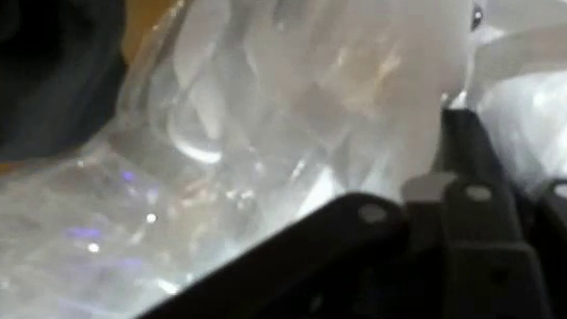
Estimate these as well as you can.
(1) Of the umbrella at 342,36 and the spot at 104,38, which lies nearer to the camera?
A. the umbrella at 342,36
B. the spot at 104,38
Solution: A. the umbrella at 342,36
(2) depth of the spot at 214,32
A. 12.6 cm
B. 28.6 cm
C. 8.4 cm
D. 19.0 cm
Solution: D. 19.0 cm
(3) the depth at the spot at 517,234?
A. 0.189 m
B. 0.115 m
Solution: B. 0.115 m
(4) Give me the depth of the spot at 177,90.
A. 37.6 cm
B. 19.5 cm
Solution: B. 19.5 cm
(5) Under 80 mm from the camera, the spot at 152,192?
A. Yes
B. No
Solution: B. No
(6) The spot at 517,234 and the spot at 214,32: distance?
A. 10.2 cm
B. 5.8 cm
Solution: A. 10.2 cm
